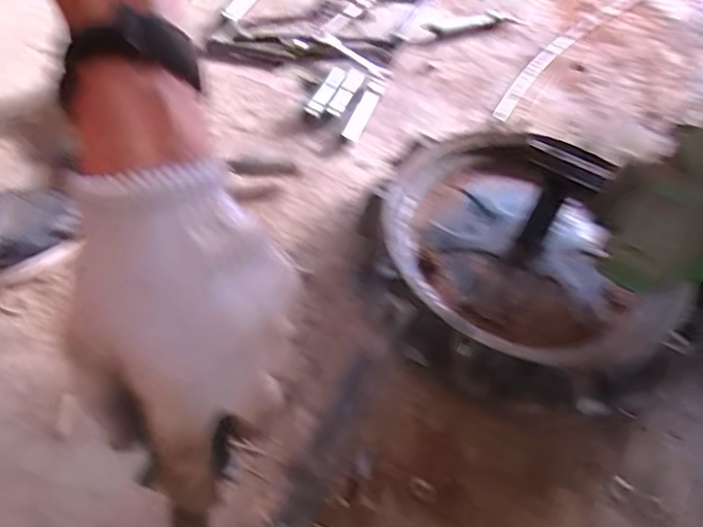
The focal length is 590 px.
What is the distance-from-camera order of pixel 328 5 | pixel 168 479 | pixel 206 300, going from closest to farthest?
pixel 206 300 < pixel 168 479 < pixel 328 5

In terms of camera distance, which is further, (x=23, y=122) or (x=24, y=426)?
(x=23, y=122)

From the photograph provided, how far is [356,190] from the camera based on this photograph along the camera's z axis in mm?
712

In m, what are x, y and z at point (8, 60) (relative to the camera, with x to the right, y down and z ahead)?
(-0.483, -0.285, 0.818)

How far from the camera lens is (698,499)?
52.4 centimetres

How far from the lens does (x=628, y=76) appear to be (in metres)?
0.923

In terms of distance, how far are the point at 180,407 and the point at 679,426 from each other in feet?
1.654

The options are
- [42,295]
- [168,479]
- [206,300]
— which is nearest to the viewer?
[206,300]

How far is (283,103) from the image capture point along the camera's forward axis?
2.685ft

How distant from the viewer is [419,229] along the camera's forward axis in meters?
0.641

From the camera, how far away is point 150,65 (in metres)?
0.289

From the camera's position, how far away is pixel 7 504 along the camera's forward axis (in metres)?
0.478

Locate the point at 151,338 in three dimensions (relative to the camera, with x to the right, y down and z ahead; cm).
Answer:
(-9.0, 3.4, 26.3)

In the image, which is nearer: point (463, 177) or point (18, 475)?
point (18, 475)

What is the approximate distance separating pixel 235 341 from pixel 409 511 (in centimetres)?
29.9

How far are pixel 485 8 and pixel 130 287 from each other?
90.3 centimetres

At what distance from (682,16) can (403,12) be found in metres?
0.513

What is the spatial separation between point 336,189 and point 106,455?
38.8cm

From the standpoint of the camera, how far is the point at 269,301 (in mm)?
292

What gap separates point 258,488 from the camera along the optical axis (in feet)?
1.655

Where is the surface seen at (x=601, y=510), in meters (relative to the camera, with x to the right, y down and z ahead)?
(0.217, 0.215, 0.511)

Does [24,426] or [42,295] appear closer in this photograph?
[24,426]

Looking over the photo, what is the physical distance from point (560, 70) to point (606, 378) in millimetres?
579
